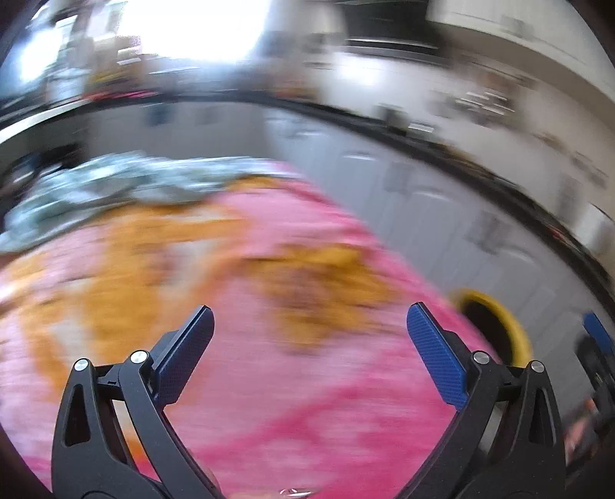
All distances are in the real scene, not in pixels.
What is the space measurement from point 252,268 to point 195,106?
57.19 inches

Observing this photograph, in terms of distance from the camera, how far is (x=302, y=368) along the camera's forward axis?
0.698 ft

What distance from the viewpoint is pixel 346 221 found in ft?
1.610

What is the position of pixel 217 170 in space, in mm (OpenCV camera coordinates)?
(-214, -176, 515)

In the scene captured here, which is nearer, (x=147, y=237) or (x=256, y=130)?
(x=147, y=237)

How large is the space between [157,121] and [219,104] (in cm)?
44.2

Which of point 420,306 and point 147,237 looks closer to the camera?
point 420,306

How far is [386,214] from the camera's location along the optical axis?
988mm

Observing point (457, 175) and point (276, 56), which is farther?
point (276, 56)

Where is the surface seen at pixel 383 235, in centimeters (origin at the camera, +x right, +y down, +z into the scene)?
(34.0, -3.8, 102.1)

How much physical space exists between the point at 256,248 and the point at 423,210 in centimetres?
73.8

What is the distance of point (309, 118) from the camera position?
1210 millimetres

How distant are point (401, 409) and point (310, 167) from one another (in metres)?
1.270

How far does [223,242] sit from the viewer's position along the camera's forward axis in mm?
340

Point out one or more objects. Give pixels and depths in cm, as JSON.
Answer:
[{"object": "blurred pink-and-orange patterned tablecloth", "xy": [327, 403], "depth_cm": 18.5}]

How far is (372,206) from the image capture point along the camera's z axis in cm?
103.7

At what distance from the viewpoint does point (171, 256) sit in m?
0.286

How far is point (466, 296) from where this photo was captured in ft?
1.530
